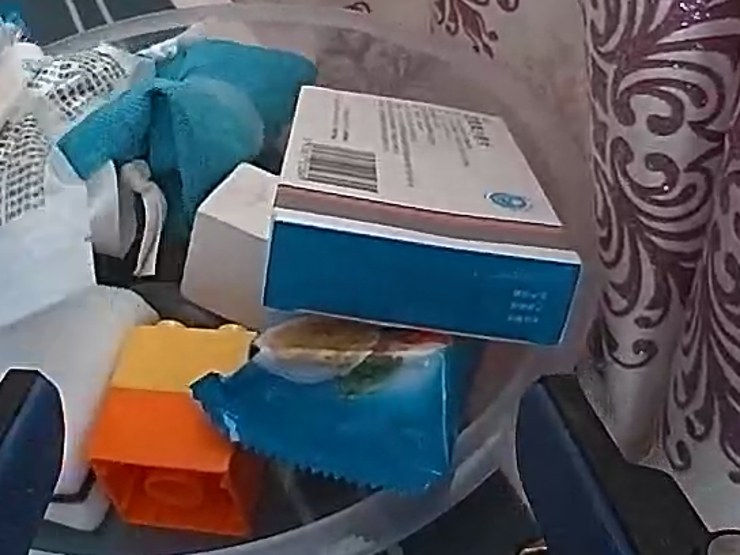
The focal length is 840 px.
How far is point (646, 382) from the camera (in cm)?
17.5
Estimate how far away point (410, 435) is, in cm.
14.6
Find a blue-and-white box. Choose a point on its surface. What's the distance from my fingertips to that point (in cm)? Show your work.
Where the fingertips would meet: at (292, 393), depth ≈ 12.9 cm
Blue-and-white box: at (415, 214), depth ≈ 16.9 cm
Forward = object depth − fingertip depth = 16.9 − 12.9 = 4.0 cm
Right of the fingertips ≈ 2.5 cm
Down from the fingertips ≈ -2.6 cm
Distance = √(forward² + right² + down²) = √(4.0² + 2.5² + (-2.6)²) = 5.4 cm
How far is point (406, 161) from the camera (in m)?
0.20
